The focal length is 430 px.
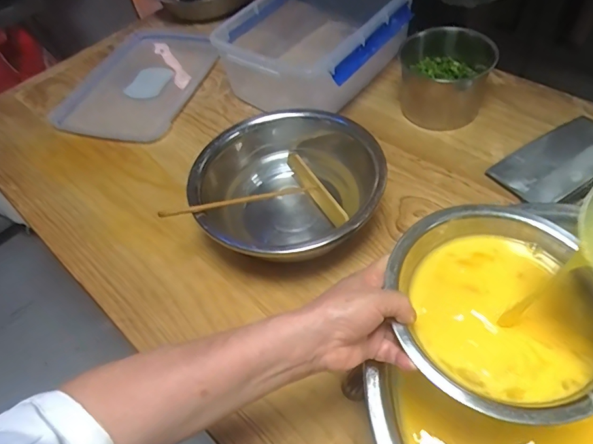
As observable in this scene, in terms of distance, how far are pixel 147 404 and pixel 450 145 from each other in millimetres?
615

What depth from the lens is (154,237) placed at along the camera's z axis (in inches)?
27.64

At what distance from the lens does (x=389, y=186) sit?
2.239ft

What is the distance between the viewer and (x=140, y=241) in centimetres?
70.1

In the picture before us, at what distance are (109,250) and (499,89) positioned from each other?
752 millimetres

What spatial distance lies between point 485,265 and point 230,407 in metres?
0.26

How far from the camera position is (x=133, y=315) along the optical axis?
632 millimetres

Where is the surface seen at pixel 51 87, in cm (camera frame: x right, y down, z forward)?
(-61.4, -33.9, 111.1)

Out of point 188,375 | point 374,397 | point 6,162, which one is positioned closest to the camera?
point 188,375

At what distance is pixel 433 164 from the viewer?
713 millimetres

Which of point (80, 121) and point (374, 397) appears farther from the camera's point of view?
point (80, 121)

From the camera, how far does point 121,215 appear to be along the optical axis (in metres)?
0.75

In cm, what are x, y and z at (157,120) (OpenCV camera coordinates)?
(-34.9, -25.6, 110.3)

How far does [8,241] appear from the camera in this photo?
6.622ft

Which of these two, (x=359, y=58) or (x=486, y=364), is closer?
(x=486, y=364)

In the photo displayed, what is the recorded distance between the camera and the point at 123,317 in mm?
624

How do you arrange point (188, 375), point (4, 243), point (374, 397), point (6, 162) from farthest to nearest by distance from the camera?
1. point (4, 243)
2. point (6, 162)
3. point (374, 397)
4. point (188, 375)

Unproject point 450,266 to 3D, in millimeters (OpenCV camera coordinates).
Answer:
(144, 41, 402)

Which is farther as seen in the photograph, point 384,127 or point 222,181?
point 384,127

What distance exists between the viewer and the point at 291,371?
32.8 cm

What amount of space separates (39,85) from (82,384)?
1013 mm

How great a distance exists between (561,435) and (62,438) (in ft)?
1.41

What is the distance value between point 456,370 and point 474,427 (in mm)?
137
